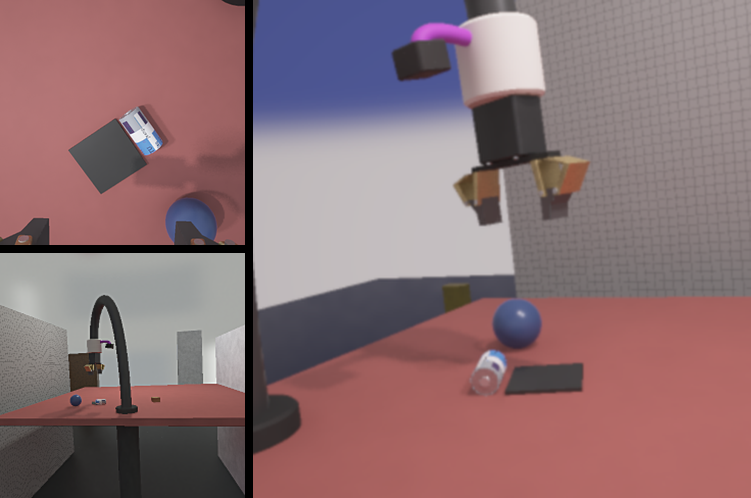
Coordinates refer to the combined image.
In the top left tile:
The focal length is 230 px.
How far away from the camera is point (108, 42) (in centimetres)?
25.8

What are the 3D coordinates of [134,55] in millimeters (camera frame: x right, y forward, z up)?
(13, 261, 75)

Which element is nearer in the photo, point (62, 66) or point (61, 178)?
point (62, 66)

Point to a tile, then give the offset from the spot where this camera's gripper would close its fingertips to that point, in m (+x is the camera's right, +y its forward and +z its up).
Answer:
[108,156], offset (-0.011, 0.142, 0.027)

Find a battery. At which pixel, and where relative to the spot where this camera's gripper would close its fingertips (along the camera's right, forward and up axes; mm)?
[141,131], offset (26, 114, 58)

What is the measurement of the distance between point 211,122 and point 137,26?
0.139m

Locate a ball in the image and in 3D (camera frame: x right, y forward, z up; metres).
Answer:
(191, 214), at (0.073, 0.243, -0.096)

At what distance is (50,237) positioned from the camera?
29.7cm

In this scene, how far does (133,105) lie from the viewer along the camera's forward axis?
10.63 inches

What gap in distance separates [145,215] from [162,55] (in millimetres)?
197

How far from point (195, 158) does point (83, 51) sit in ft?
0.597

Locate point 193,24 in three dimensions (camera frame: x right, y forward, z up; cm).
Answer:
(7.9, 25.5, 10.8)

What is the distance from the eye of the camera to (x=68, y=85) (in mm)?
266

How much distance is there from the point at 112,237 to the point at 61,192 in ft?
0.290

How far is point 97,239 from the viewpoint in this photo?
298 millimetres

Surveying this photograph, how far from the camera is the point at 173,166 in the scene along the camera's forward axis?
0.926ft

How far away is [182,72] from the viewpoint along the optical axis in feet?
0.866

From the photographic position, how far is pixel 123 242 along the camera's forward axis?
29.9 centimetres
